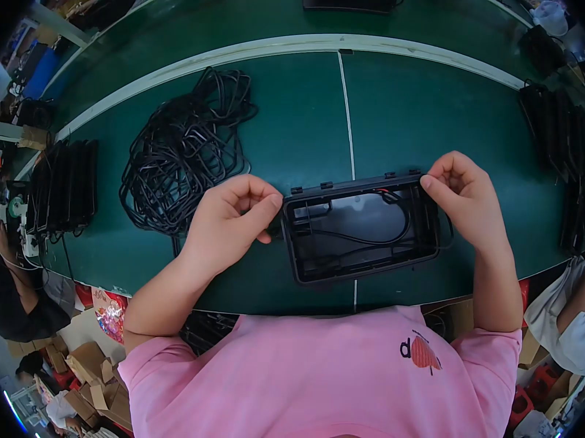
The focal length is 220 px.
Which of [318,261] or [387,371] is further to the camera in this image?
[318,261]

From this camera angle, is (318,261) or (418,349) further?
(318,261)

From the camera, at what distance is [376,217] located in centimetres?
25.8

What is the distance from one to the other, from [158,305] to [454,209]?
34.7 cm

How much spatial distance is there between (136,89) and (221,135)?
0.27 meters

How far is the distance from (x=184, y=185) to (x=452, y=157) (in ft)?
1.19

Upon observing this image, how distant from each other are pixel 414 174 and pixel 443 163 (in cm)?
3.9

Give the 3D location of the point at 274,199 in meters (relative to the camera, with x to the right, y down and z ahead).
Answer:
(-0.017, -0.019, 0.217)

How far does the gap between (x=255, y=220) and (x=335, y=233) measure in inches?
4.07

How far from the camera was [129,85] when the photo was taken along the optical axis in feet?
1.08

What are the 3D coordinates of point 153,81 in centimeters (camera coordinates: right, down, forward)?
(-27.6, -27.2, 31.7)

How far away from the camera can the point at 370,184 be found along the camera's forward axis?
228 mm

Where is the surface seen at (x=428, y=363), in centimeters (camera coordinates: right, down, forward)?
(14.1, 15.0, 16.4)

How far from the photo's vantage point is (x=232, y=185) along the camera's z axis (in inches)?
8.11

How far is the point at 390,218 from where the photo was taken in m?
0.26

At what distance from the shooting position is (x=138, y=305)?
22.4cm

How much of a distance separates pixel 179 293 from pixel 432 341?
303mm

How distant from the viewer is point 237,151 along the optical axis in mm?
301

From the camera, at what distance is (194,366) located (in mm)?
206

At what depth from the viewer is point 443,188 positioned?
19.3 cm
